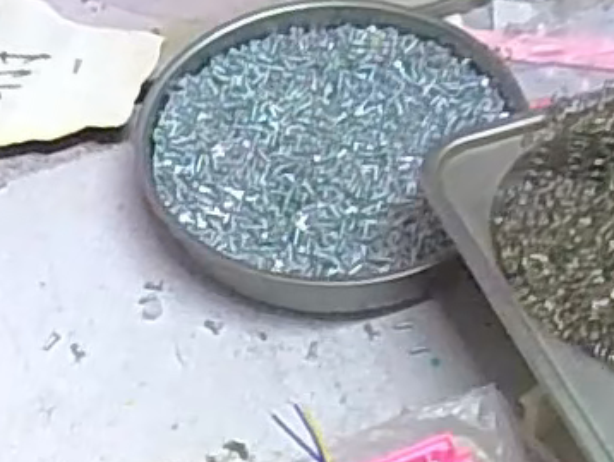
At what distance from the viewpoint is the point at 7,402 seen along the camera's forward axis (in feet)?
1.021

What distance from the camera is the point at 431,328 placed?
1.066ft

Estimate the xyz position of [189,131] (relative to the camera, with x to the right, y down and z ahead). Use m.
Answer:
(-0.043, -0.037, 0.361)

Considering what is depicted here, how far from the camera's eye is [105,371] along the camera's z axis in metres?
0.318

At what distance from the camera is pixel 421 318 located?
327 millimetres

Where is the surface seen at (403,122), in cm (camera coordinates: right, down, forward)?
(3.6, -4.0, 37.1)

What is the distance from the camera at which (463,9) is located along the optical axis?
1.376 feet

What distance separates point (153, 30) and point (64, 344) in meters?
0.153

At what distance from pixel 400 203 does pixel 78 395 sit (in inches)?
5.02

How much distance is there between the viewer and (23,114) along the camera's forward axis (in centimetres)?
38.5

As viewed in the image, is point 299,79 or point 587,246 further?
point 299,79

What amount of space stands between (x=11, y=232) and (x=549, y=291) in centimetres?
19.5

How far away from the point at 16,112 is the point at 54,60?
30 millimetres

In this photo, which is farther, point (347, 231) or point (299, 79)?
point (299, 79)

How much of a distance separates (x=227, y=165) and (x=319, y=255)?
50mm

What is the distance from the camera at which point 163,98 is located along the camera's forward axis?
36.9cm

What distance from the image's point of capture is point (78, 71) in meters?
0.397

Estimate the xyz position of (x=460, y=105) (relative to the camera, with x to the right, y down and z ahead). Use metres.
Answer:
(0.057, -0.046, 0.370)

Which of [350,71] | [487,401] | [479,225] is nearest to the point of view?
[487,401]

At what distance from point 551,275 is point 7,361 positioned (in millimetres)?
177

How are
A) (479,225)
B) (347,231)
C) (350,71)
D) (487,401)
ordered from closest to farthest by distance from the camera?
(487,401), (479,225), (347,231), (350,71)

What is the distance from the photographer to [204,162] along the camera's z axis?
0.356m

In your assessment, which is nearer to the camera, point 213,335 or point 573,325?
point 573,325
